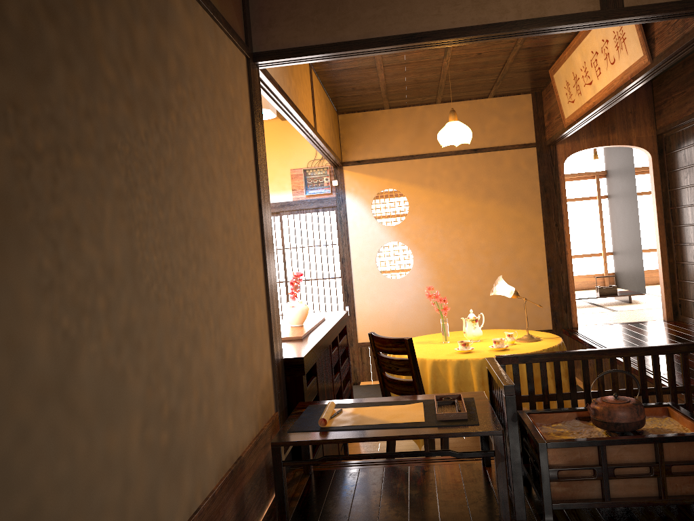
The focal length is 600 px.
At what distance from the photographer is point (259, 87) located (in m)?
3.03

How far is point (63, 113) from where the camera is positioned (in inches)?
49.7

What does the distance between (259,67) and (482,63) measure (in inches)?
116

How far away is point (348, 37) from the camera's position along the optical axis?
290 cm

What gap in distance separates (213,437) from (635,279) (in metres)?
9.14

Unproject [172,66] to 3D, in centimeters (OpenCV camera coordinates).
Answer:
(-55, -56, 190)

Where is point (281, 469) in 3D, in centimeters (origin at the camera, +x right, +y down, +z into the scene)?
(-25, 86, 230)

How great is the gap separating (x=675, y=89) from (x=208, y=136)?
5.42 meters

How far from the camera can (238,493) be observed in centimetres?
216

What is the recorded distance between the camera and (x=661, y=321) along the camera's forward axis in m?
6.45

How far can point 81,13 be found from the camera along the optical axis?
1373 mm

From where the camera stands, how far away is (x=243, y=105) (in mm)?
2740

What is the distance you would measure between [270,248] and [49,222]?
1784 millimetres

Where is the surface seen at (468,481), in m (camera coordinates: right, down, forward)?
(0.53, 1.04, 2.61)

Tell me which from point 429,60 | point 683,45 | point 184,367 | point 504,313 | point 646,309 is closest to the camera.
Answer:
point 184,367

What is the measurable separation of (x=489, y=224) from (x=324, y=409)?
4.48m

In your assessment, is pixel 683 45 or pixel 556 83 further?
pixel 556 83

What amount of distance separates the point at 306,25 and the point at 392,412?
186cm

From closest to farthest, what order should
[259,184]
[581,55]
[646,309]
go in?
[259,184] < [581,55] < [646,309]

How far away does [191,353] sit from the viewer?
6.08 feet

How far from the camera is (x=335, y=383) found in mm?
4202

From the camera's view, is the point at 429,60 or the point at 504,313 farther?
the point at 504,313

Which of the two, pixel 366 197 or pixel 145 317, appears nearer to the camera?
pixel 145 317
